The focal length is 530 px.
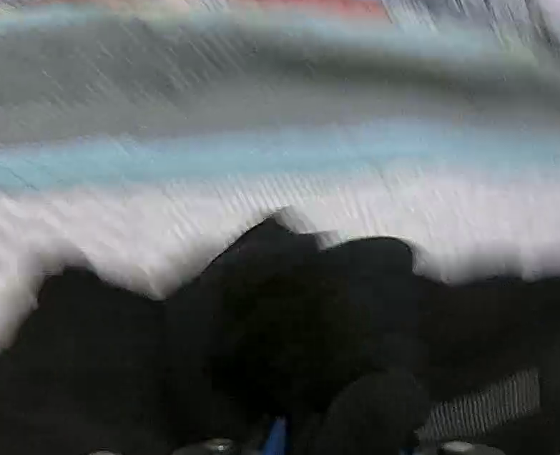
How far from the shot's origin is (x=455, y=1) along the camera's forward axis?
1.098 metres

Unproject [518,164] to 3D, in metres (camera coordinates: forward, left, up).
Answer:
(0.528, -0.252, 0.072)

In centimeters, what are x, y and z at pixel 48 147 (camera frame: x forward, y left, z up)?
(48.7, 22.7, 8.4)

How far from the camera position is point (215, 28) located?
60.8 centimetres

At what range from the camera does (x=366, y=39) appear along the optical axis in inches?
25.95

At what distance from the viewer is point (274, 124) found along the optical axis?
0.566 meters

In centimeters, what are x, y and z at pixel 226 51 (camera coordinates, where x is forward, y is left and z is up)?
(60.8, 6.6, 20.9)

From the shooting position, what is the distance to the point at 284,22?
0.643 metres

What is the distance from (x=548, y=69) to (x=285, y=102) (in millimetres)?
432

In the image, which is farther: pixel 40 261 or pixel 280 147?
pixel 280 147

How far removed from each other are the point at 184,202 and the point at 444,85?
1.421 feet

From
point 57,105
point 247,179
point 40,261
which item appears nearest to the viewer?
point 40,261

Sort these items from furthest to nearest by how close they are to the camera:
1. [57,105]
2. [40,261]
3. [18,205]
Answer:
[57,105], [18,205], [40,261]

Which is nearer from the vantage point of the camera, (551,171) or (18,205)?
(18,205)

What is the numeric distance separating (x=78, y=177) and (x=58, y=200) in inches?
1.70

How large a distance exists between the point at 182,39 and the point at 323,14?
0.694 ft

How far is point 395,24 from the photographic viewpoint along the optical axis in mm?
719

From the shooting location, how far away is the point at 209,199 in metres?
0.422

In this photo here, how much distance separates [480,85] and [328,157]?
33.1 centimetres

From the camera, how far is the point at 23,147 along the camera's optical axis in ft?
1.587

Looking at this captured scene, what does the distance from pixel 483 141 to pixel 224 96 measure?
300 millimetres

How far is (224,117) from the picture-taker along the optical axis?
572mm

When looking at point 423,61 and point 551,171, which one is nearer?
point 551,171
